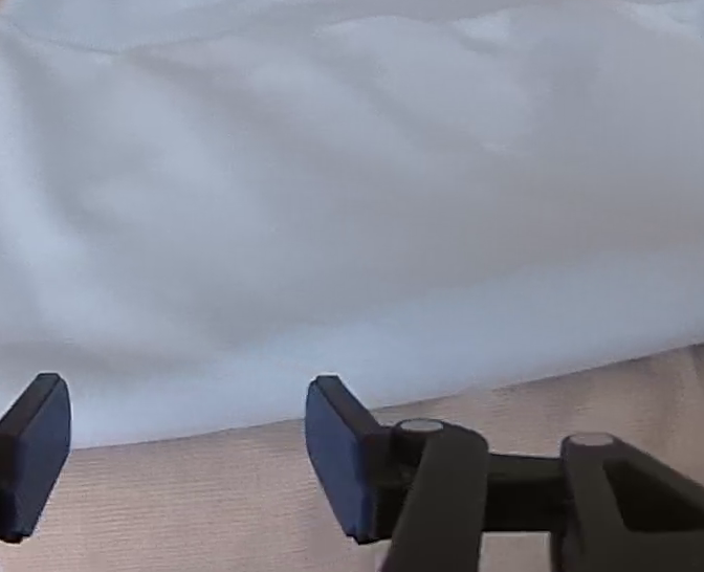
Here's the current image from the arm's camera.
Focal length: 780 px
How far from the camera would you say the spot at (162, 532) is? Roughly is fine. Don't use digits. Twenty-two centimetres.
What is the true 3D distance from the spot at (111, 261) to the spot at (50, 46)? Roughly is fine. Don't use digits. Thirteen centimetres.
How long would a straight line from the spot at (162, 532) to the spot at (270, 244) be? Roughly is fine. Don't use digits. Nine centimetres.
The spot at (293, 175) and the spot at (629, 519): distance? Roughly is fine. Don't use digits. Nineteen centimetres.
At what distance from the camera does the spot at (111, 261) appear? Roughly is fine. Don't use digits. Twenty-three centimetres.
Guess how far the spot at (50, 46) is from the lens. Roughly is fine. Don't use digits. Thirty centimetres.
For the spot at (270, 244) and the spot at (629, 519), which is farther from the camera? The spot at (270, 244).
